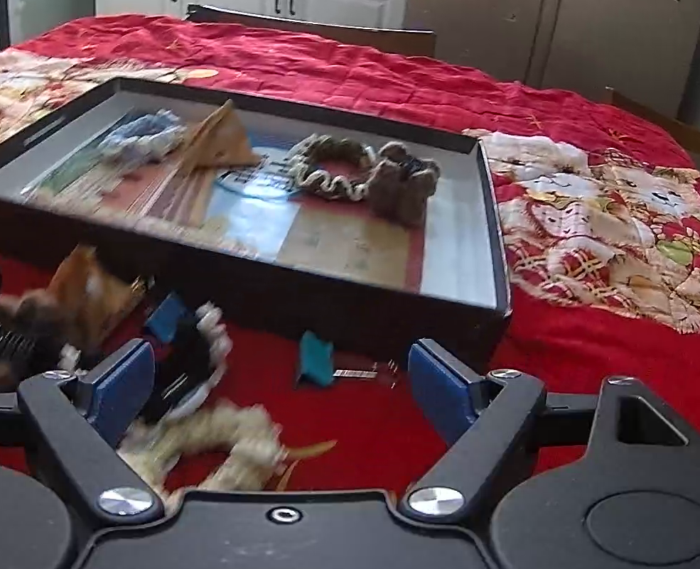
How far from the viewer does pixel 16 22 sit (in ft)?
5.390

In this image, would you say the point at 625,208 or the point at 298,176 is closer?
the point at 298,176

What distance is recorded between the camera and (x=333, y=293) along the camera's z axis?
23.6 centimetres

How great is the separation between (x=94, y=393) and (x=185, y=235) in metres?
0.219

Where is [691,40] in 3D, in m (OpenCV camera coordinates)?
(1.052, -0.671, 1.219)

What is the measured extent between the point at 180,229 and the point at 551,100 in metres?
0.556

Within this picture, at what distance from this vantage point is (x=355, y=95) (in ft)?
1.777

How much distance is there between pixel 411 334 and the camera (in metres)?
0.243

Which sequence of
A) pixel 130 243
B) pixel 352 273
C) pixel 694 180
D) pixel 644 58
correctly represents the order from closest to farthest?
pixel 130 243 < pixel 352 273 < pixel 694 180 < pixel 644 58

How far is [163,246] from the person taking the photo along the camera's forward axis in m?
0.235

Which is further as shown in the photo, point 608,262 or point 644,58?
point 644,58

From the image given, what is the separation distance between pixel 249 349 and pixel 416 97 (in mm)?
421

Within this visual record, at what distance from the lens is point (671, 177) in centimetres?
50.8

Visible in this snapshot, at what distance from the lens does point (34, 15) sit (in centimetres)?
171.1

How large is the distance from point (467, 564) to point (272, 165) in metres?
0.357

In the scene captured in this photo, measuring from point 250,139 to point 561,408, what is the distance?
364 millimetres

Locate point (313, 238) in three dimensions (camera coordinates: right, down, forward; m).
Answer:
(-0.022, -0.028, 0.317)

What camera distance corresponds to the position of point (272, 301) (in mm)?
244

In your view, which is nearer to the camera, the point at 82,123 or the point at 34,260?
the point at 34,260

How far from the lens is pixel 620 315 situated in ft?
1.013

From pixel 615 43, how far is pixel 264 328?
4.899 ft

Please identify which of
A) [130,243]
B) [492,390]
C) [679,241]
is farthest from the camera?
[679,241]

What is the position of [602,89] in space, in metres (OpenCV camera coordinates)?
(0.764, -0.545, 1.366)
